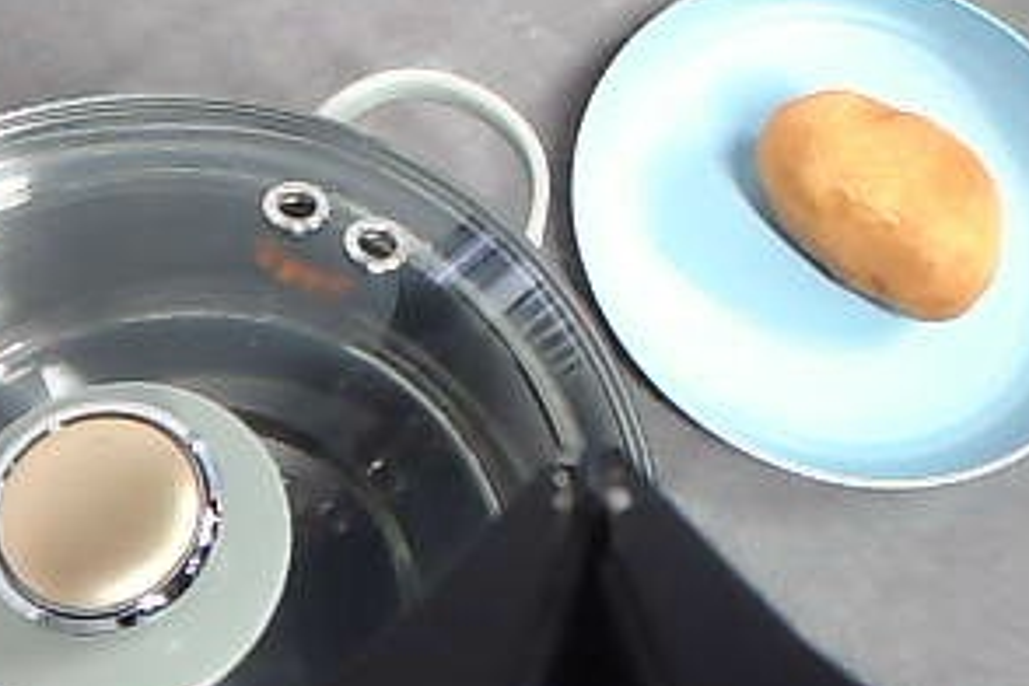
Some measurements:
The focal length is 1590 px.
[request] Tell me how far into the scene the lid located at [61, 442] sits, measured from the camera.
a. 0.10 m
b. 0.31 m
c. 0.21 m
d. 0.14 m
[reply] b. 0.31 m
[request] For this image, determine the depth of the plate.
a. 0.54 m
b. 0.36 m
[reply] a. 0.54 m
[request] gripper aperture needed for the potato?
a. 0.03 m
b. 0.09 m
c. 0.06 m
d. 0.04 m
[reply] c. 0.06 m
[request] Determine the length of the potato.
a. 0.04 m
b. 0.09 m
c. 0.37 m
d. 0.18 m
[reply] b. 0.09 m
[request] How far away from the viewer does the potato sit?
a. 0.28 m
b. 0.52 m
[reply] b. 0.52 m
